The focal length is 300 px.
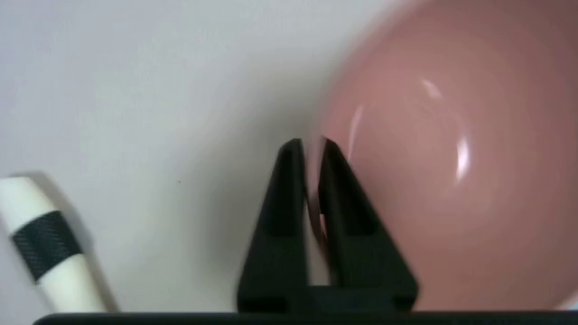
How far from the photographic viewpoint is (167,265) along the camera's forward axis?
0.570 ft

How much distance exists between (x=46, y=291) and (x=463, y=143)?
0.234 metres

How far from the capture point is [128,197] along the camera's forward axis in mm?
182

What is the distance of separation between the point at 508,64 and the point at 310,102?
11.4cm

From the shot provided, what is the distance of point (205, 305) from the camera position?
170 mm

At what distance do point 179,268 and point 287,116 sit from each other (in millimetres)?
120

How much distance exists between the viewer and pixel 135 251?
0.174 meters

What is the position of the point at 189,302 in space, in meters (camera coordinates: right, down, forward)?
(-0.057, 0.078, 0.170)

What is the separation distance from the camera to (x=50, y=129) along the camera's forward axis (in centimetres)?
18.8

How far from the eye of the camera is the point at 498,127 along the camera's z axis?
15.6cm

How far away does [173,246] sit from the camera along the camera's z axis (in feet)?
0.582

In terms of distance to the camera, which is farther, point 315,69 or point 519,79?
point 315,69

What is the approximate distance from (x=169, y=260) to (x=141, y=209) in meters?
0.036

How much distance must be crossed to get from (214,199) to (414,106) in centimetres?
13.0

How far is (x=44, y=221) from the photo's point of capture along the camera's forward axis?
160mm

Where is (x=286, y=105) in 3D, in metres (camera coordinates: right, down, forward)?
(-0.001, -0.044, 0.209)

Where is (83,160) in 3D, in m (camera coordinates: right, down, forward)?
(-0.129, -0.004, 0.185)

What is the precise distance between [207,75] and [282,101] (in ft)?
0.186

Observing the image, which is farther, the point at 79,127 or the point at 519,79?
the point at 79,127

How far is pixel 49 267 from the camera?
0.154m
